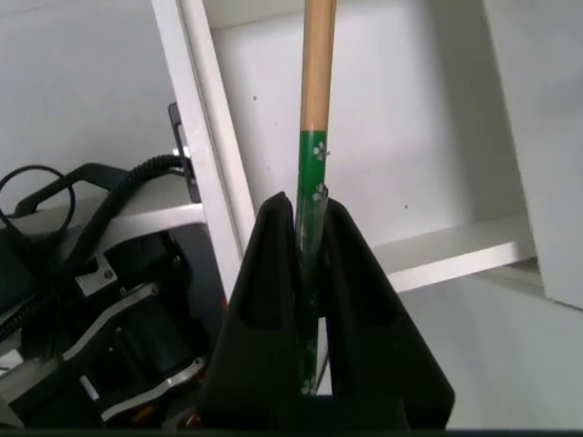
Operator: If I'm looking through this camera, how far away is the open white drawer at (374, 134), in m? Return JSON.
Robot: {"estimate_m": 0.47}
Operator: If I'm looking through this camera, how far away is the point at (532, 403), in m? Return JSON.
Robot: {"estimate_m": 0.36}
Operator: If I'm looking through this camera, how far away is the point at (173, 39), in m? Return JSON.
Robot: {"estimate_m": 0.28}
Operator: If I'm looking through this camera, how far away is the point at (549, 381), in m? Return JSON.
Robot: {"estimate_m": 0.33}
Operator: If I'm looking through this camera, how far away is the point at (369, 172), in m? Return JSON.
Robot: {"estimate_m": 0.47}
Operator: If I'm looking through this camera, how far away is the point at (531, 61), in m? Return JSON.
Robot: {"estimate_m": 0.26}
